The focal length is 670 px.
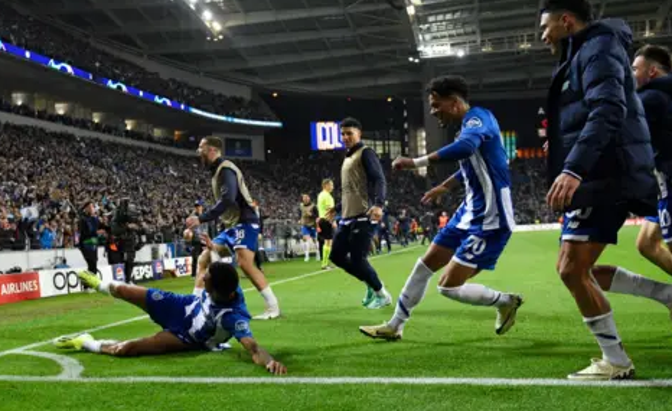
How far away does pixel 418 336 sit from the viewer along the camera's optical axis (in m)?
6.05

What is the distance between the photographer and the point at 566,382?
3966 mm

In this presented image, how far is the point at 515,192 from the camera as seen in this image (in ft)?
188

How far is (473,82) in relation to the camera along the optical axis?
2303 inches

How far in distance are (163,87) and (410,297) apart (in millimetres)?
43237

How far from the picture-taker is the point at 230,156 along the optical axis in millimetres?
57142

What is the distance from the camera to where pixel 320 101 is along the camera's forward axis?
61.1m

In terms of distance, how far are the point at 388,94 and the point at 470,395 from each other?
2320 inches

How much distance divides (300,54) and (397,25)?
9514 mm

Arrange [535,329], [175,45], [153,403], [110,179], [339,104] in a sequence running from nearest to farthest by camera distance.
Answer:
1. [153,403]
2. [535,329]
3. [110,179]
4. [175,45]
5. [339,104]

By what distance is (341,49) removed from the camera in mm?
50053

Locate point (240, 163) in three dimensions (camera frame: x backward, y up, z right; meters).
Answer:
(-57.12, 3.61, -8.28)

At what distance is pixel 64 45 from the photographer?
38582mm

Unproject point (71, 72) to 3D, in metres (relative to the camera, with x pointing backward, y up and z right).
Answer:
(-35.14, 7.12, -14.19)

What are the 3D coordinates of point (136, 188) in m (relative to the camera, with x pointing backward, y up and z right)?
(-36.28, 0.95, -11.00)

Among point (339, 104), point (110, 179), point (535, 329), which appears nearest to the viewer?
point (535, 329)

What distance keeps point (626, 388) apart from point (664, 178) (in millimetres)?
2154

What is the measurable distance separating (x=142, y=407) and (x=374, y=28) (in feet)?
141

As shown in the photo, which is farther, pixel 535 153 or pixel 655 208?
pixel 535 153

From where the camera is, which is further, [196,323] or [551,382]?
[196,323]

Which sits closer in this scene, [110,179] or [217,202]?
[217,202]

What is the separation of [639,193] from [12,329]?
24.5 ft

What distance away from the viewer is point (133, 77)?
4286 cm
